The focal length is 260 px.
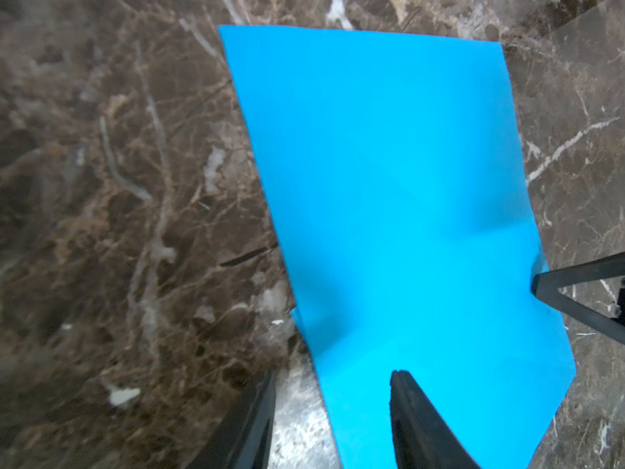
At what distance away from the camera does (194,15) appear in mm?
94

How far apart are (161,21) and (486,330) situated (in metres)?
0.210

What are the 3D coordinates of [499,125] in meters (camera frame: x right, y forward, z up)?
(0.128, 0.169, 0.069)

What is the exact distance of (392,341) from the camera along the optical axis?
0.412ft

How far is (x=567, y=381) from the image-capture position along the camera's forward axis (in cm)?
20.0

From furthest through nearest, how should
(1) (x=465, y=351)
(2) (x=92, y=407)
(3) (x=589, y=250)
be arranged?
(3) (x=589, y=250) > (1) (x=465, y=351) > (2) (x=92, y=407)

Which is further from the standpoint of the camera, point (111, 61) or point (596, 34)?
point (596, 34)

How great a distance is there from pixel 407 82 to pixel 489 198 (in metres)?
0.088

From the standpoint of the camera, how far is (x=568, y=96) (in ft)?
0.705

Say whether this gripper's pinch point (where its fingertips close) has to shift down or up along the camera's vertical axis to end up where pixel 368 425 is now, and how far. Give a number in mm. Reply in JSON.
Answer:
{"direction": "down", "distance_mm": 31}

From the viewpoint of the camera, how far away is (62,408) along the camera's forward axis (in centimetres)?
7.8

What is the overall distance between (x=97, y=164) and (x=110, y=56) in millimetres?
31

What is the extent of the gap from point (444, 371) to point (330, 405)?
71mm

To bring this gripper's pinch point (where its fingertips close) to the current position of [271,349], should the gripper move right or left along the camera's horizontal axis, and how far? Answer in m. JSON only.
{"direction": "left", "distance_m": 0.023}

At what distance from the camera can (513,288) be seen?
170 mm

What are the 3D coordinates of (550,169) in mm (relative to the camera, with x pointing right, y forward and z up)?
(194, 198, 50)

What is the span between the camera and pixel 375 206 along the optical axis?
12.4 cm

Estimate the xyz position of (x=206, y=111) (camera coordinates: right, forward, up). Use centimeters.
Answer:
(-3.6, 9.5, 4.0)

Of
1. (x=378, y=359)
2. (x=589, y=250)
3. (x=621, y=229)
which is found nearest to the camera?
(x=378, y=359)

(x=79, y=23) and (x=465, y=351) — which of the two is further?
(x=465, y=351)

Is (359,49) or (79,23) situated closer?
(79,23)

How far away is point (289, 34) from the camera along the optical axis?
10.8cm

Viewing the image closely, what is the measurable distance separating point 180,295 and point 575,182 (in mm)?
313

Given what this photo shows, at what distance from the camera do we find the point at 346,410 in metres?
0.114

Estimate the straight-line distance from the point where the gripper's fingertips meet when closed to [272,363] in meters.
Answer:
0.024

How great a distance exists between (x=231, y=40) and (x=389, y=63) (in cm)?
7.7

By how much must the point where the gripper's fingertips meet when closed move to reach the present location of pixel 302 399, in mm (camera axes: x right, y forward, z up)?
(-11, 12, -12)
